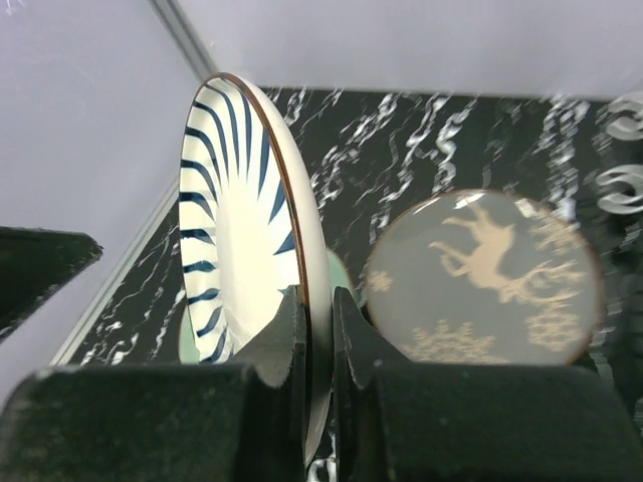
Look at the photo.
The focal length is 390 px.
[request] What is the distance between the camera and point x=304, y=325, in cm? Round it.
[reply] About 11 cm.
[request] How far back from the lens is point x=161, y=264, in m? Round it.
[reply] About 0.55 m.
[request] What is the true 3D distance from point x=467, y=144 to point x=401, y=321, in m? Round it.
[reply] About 0.27 m.
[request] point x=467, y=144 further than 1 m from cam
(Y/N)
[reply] N.
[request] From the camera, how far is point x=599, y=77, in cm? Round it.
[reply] About 47 cm.
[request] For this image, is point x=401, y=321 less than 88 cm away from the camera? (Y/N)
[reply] Y.
